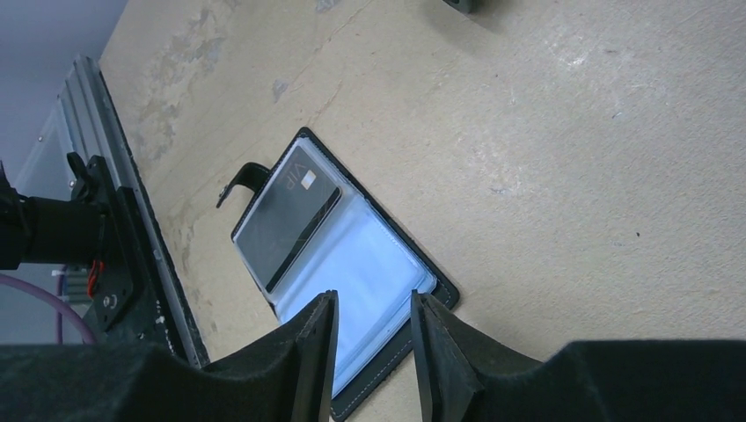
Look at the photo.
Input: how far from the black credit card are the gripper tips right now
Output: approx. 11.7cm
Input: fingers to the black card holder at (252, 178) how far
Output: approx. 16.5cm
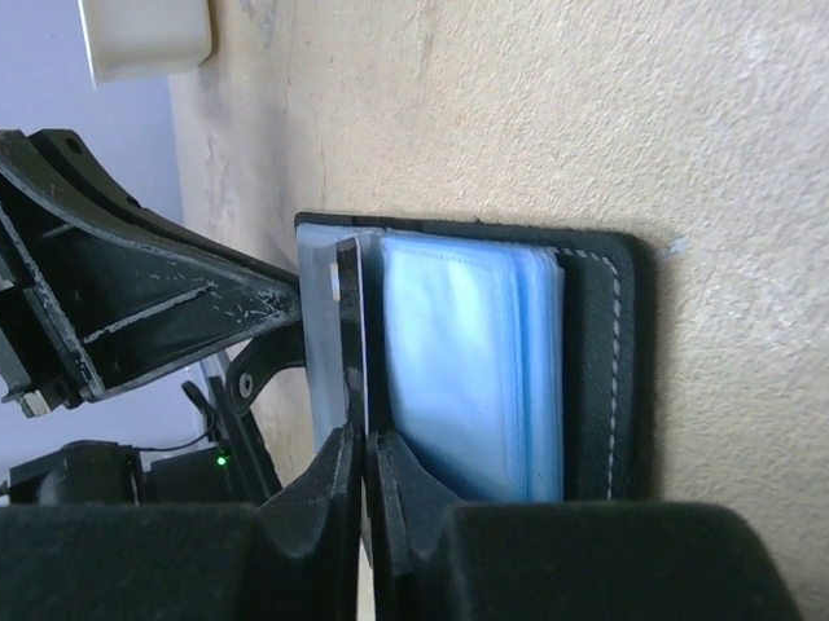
Input: how far from the black card holder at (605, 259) are the gripper tips right now
Output: approx. 8.3cm
